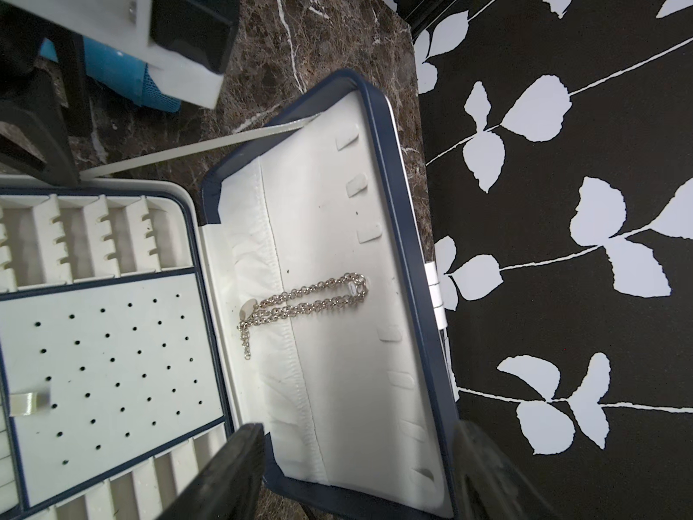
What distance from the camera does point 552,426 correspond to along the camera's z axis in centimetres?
43.0

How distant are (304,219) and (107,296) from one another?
0.134 metres

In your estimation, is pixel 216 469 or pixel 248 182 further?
pixel 248 182

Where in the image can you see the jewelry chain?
[303,302]

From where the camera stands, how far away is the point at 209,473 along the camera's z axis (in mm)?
69

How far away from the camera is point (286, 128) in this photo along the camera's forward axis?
0.189 m

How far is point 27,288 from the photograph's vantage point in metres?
0.170

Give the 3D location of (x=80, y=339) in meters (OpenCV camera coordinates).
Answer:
(-0.161, 0.045, 0.180)

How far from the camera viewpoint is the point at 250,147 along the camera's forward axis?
0.685ft

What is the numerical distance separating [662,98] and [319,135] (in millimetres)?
461

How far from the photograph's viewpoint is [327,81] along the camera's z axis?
159mm

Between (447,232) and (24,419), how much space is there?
1.913 feet

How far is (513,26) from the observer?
0.501 m

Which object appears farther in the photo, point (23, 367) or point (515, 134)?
point (515, 134)

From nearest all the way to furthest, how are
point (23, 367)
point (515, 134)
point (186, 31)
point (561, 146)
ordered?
point (186, 31) → point (23, 367) → point (561, 146) → point (515, 134)

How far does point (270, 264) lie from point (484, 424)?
0.501 m

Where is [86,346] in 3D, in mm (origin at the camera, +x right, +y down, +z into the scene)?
(-158, 49, 181)

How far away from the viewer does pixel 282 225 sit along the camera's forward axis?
214mm
